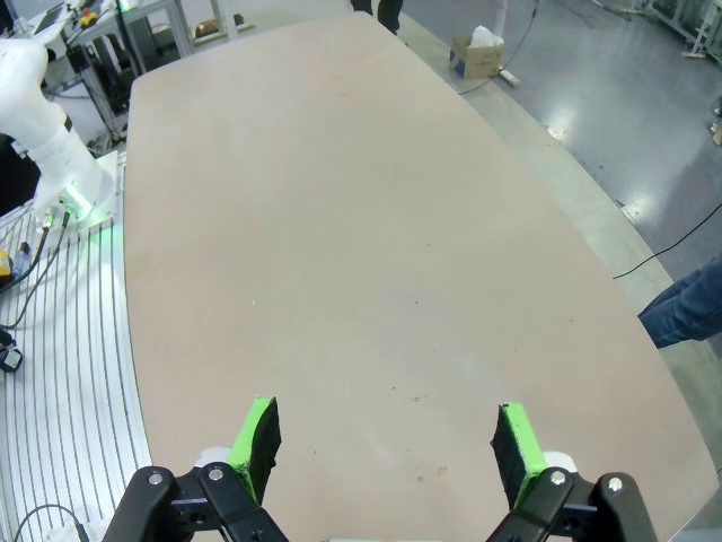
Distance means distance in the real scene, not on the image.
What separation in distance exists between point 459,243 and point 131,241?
0.467 m

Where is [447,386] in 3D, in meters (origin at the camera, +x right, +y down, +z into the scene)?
(0.090, 0.111, 0.412)

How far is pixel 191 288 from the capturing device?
1.613ft

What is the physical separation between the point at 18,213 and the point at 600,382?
1.265 m

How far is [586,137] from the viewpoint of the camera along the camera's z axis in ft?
6.378

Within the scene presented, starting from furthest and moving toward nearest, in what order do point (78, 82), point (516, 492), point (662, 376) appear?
point (78, 82) > point (662, 376) > point (516, 492)

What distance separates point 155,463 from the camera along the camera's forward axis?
380 millimetres

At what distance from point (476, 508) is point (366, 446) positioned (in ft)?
0.421

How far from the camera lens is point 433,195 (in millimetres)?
546

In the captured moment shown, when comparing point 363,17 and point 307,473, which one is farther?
point 363,17

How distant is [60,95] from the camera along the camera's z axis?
175.0 centimetres

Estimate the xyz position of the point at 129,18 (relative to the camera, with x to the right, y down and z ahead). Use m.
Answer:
(-1.204, -1.356, 1.559)

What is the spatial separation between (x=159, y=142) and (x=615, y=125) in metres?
2.409

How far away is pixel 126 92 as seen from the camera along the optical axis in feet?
6.803

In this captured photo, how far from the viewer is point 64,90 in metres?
1.750

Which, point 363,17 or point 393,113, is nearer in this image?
point 393,113

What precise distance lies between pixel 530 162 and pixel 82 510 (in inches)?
83.12

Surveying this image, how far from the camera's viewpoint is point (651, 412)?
37.2 centimetres

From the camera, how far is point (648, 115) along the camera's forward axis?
2058 mm

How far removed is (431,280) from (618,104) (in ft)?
8.358

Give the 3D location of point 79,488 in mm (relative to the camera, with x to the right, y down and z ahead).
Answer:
(-446, 328, 476)

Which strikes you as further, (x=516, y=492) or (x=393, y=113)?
(x=393, y=113)

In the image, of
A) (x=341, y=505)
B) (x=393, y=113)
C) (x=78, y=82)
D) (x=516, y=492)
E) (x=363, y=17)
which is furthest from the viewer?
(x=78, y=82)
